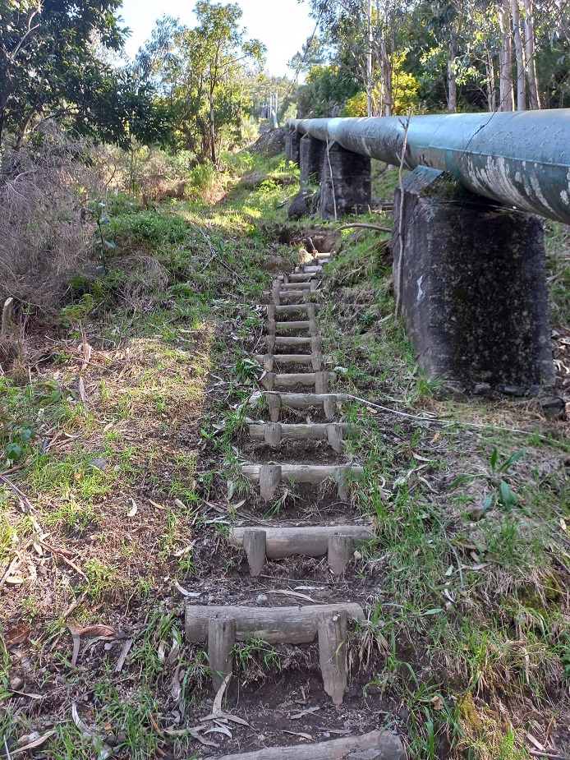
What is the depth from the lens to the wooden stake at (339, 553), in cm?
267.4
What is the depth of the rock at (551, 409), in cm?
357.4
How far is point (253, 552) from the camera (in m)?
2.70
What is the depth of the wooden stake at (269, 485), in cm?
315.6
